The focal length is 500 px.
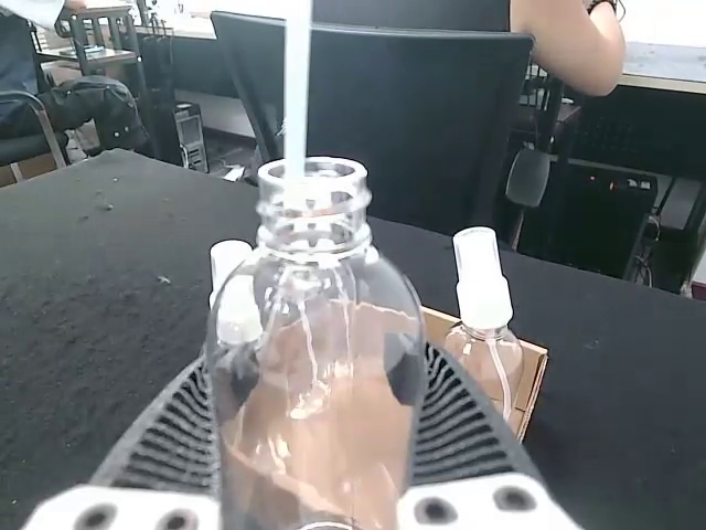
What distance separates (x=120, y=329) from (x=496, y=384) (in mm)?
289

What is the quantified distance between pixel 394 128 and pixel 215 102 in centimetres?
200.7

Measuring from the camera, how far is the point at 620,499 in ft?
0.877

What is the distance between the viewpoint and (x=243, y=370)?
9.9cm

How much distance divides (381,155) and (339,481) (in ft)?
2.155

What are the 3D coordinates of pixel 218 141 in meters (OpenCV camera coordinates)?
(-0.661, -0.609, 2.614)

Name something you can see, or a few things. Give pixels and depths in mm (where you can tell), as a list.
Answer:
- capped bottle (485,320): 234 mm
- clear bottle (314,332)

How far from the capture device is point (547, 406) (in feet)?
1.052

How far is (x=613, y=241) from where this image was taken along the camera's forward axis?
162.2cm

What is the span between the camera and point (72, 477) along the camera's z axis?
0.944 ft

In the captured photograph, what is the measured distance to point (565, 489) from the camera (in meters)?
0.273

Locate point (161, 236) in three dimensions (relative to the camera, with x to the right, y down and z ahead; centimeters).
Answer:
(-18.8, -2.3, 51.4)

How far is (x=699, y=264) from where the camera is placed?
1563 mm

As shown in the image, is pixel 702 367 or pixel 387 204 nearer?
pixel 702 367

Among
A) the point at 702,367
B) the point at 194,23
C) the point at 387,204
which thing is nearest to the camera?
the point at 702,367

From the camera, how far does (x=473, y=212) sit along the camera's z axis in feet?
2.388

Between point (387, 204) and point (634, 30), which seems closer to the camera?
point (387, 204)
